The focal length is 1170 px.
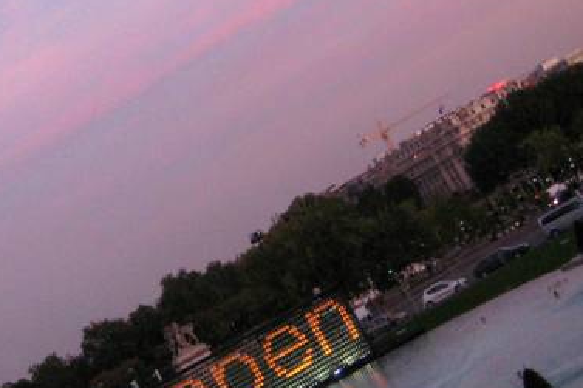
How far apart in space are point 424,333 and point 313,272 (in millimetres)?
25879

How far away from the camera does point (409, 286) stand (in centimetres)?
8000

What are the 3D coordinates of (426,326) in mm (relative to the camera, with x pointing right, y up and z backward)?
(4547, -4562, -41431)

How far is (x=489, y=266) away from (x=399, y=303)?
1639 centimetres

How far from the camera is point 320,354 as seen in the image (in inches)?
1422

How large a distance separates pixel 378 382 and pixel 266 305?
132 ft

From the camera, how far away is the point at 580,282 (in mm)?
31101

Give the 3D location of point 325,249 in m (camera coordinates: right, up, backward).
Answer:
(1.81, -3.07, -65.75)

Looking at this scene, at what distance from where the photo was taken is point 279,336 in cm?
3555

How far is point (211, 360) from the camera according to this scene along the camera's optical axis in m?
34.7

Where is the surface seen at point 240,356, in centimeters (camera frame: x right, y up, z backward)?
(-154, -483, -3513)

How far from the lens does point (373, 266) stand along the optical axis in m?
67.2

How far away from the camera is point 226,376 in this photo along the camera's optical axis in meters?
34.7

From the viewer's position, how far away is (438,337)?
37.2 meters

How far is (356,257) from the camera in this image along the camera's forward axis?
65.6m
